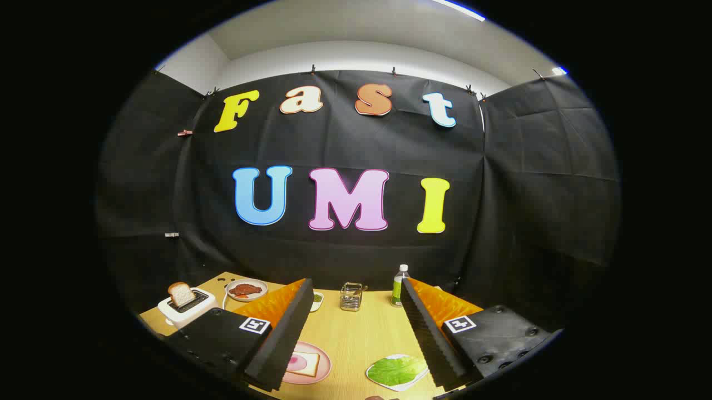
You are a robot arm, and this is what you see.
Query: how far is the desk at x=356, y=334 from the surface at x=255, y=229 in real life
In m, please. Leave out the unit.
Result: 0.710
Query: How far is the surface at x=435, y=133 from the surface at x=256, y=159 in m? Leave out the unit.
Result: 0.978
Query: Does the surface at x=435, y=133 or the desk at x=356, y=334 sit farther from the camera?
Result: surface at x=435, y=133
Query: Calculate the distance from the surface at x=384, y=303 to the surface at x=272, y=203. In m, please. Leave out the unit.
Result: 0.724
